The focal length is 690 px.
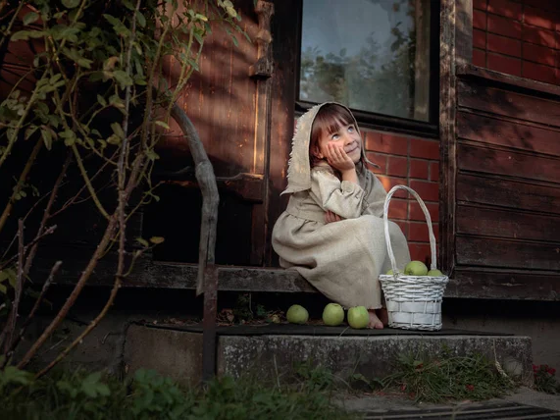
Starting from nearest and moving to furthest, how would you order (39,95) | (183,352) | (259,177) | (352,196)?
(39,95) < (183,352) < (352,196) < (259,177)

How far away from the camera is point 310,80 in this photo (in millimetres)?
5252

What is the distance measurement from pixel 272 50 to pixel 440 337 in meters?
2.19

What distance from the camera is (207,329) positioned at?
2.76m

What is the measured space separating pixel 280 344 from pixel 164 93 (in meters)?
1.20

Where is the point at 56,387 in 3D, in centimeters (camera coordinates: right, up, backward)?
(-81, -64, -249)

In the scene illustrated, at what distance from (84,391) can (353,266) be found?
5.75 ft

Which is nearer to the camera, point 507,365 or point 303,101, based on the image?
point 507,365

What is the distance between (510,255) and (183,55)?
2744mm

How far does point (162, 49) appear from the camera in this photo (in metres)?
2.97

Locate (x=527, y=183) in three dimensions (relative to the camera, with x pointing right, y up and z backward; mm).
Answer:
(1720, 181, -4768)

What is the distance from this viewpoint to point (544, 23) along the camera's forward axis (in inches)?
241

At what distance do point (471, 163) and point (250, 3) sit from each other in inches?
70.2

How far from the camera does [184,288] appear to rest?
3582 mm

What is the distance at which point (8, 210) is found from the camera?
2739 millimetres

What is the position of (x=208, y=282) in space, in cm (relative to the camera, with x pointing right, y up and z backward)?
(-29, -29, -280)

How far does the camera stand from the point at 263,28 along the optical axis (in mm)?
4435

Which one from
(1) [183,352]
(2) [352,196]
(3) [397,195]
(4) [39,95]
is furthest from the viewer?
(3) [397,195]

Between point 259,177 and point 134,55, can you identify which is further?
point 259,177

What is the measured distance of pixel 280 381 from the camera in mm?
2850

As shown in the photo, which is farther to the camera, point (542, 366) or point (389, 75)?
point (389, 75)

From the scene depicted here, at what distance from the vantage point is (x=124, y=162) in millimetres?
2642

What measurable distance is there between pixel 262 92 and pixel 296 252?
47.6 inches
